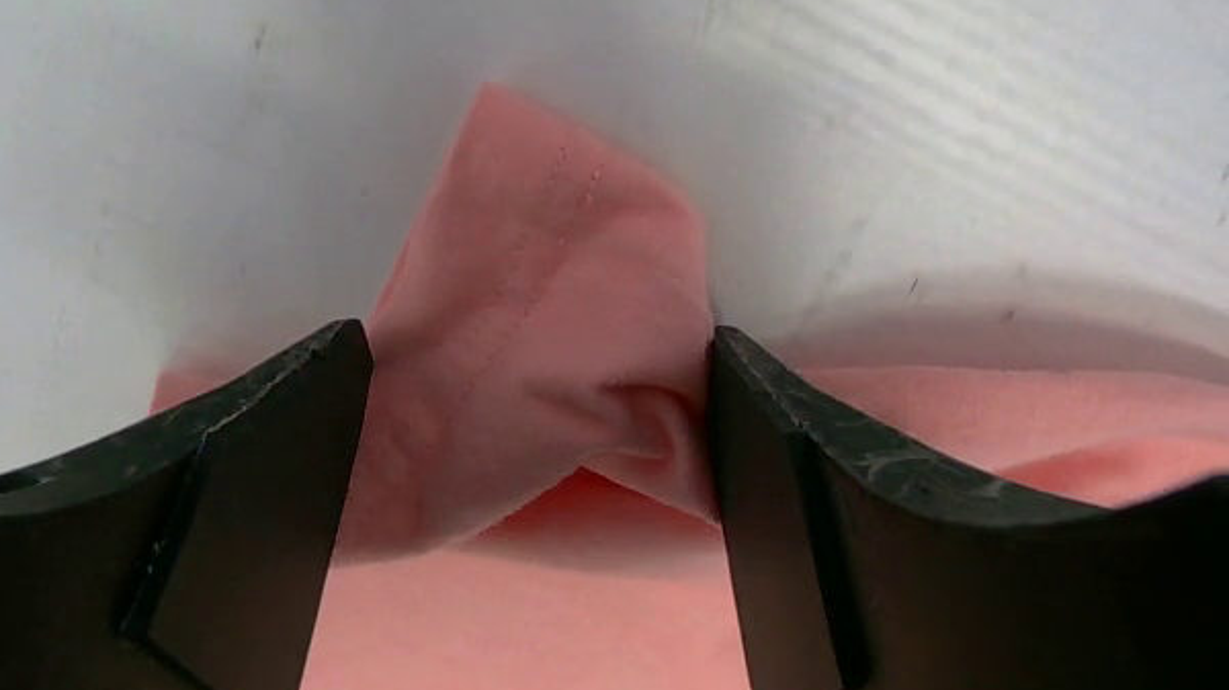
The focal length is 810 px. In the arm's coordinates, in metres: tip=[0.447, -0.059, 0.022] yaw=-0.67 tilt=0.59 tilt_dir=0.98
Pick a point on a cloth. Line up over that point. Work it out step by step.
Cloth: at (539, 326)
Going straight down, the gripper lands at: (529, 343)
Gap right in the picture ≈ 0.002 m
Gap up in the picture ≈ 0.003 m
Picture right, in the arm's axes = (cos(yaw), sin(yaw)) = (cos(-0.67), sin(-0.67)) = (0.784, -0.621)
Picture up, in the arm's axes = (-sin(yaw), cos(yaw)) = (0.621, 0.784)
Move = gap right × picture right + gap up × picture up = 0.002 × (0.784, -0.621) + 0.003 × (0.621, 0.784) = (0.003, 0.001) m
Target = tip + move = (0.447, -0.059) + (0.003, 0.001) = (0.450, -0.058) m
Length of the move = √(0.003² + 0.001²) = 0.003 m
Lined up before the move (within 0.02 m)? 0.003 < 0.02, so yes
